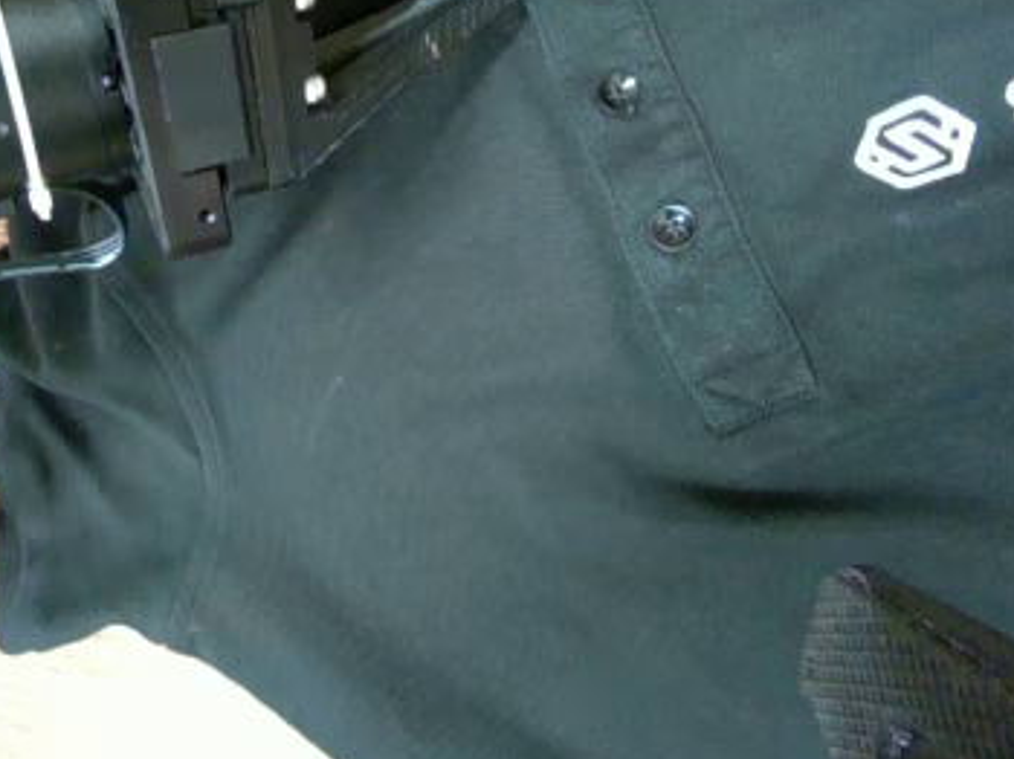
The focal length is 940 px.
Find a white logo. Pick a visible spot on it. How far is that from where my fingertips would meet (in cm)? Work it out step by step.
Where the fingertips would meet: pixel (369, 613), depth: about 9.5 cm
White logo: pixel (916, 140), depth: about 21.6 cm
Ahead = object depth - fingertip depth = 21.6 - 9.5 = 12.1 cm
Right of the fingertips: about 12.6 cm
Down from the fingertips: about -6.4 cm
Straight-line distance = sqrt(ahead^2 + right^2 + down^2) = sqrt(12.1^2 + 12.6^2 + (-6.4)^2) = 18.6 cm
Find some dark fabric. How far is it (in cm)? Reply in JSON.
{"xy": [459, 456], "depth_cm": 27.7}
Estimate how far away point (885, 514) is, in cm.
22.5
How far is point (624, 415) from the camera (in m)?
0.253
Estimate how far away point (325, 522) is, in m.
0.297
